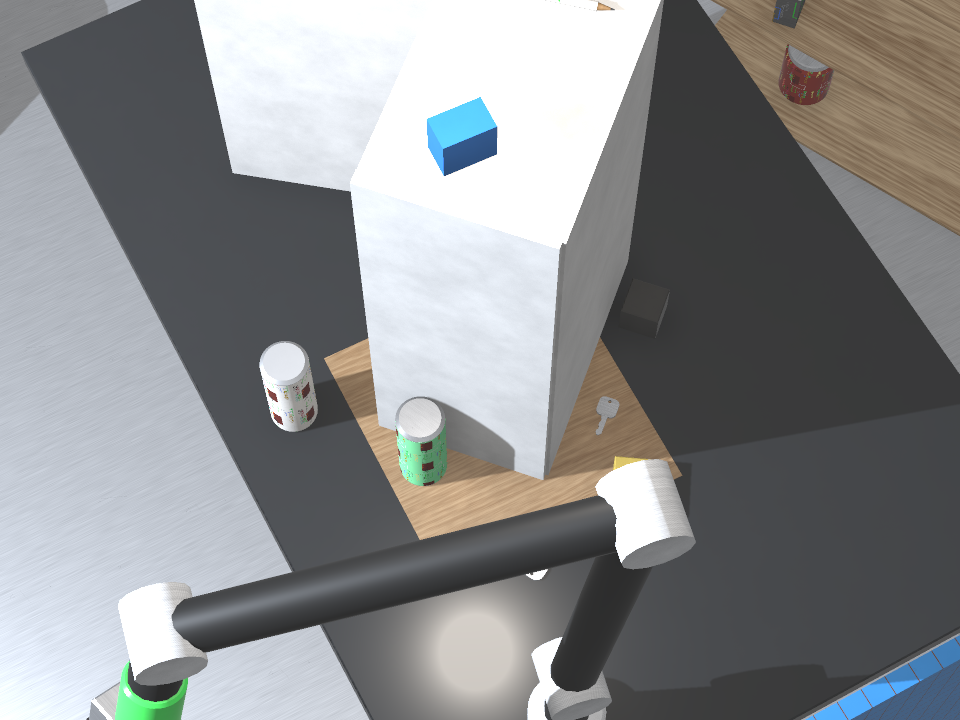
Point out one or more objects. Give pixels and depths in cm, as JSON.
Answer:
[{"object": "block", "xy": [462, 136], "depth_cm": 175.4}]

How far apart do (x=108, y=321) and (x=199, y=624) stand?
174.1 cm

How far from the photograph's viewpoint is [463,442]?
2237mm

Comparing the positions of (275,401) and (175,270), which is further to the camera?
(175,270)

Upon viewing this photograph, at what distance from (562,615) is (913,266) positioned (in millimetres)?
1431

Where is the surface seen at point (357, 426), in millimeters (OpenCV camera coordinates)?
(-138, 75, 2282)

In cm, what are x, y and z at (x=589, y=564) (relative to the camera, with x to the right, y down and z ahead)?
(12.0, 22.3, 221.2)

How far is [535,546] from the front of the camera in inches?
63.72

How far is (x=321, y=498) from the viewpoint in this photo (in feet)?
7.366

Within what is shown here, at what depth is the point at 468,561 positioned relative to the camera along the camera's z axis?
1.630m

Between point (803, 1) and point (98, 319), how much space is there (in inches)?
49.83

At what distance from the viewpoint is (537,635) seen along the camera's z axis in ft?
7.145

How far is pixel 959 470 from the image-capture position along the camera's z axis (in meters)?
2.257

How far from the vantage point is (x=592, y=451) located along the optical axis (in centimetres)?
226.8

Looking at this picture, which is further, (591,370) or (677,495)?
(591,370)

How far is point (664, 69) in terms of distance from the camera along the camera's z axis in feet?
8.142

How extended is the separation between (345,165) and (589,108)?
1.932 ft

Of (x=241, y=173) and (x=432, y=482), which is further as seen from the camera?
(x=241, y=173)
